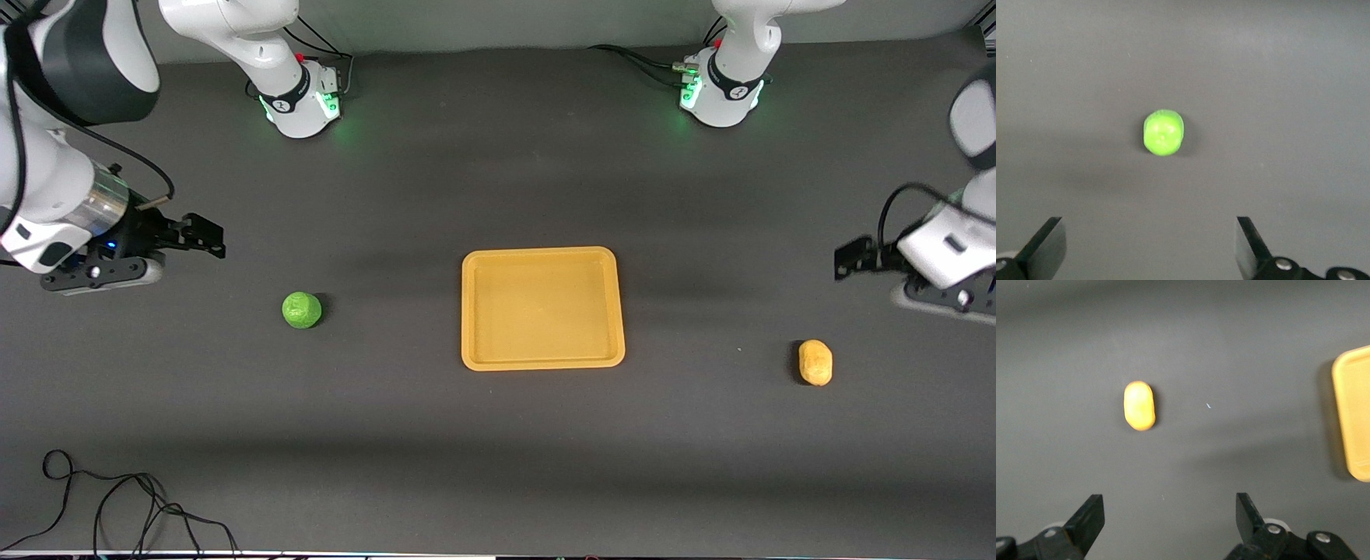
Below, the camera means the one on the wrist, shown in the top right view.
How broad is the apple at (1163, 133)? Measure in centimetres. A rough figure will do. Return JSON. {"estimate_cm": 7}
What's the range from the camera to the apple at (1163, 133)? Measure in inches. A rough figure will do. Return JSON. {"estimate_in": 18}
